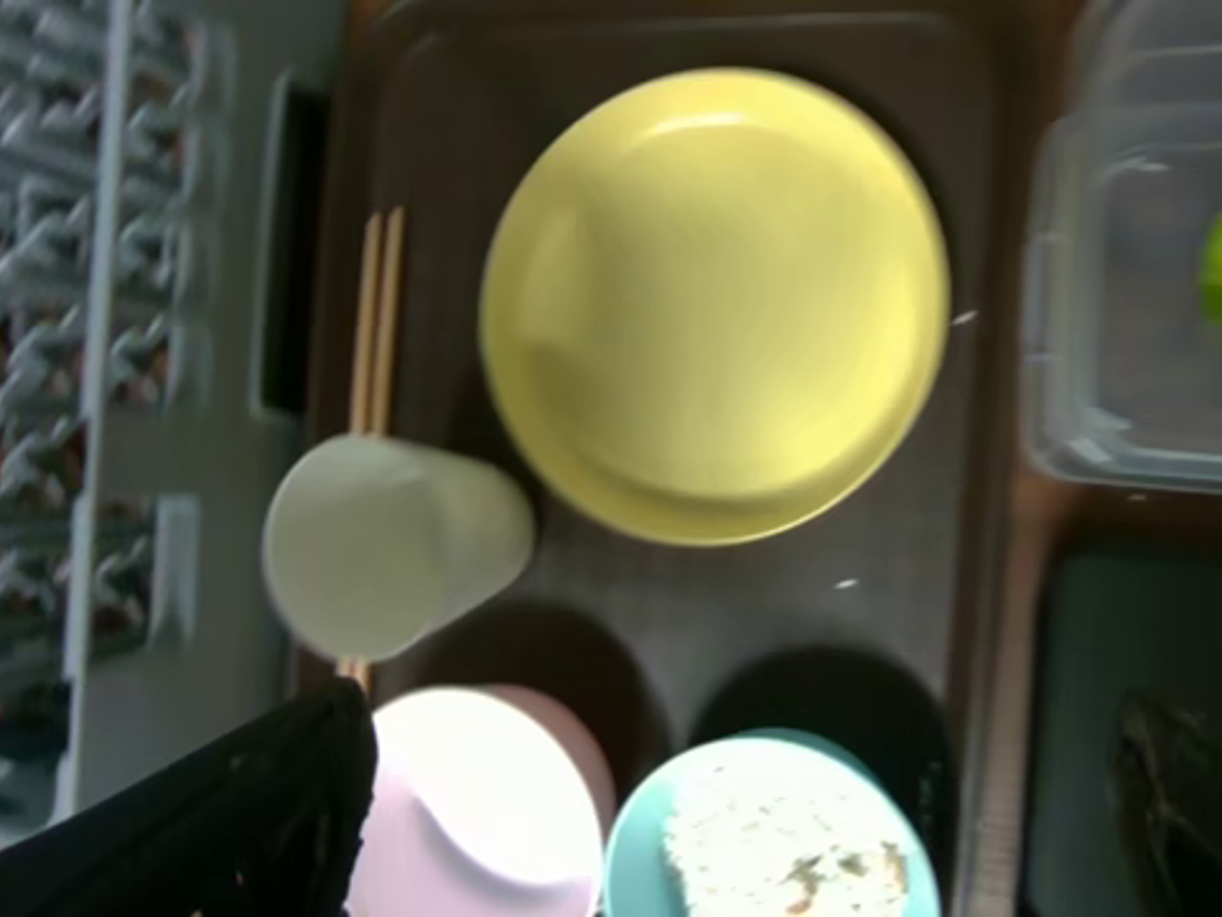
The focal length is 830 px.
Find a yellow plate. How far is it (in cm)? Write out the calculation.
Location: (719, 271)
Endpoints: (714, 70), (714, 543)
Size in pixels = 543 - 70 = 473 px
Physical size ~ 18.6 cm
Distance from the camera = focal length * physical size / size in pixels = 830 * 18.6 / 473 = 32.6 cm
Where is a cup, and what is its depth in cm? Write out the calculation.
Location: (400, 520)
Endpoints: (332, 440), (443, 625)
Size in pixels = sqrt((443 - 332)**2 + (625 - 440)**2) = 216 px
Physical size ~ 7.5 cm
Distance from the camera = focal length * physical size / size in pixels = 830 * 7.5 / 216 = 28.8 cm
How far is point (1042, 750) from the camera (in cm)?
31.2
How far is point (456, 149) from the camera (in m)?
0.367
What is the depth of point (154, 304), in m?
0.311
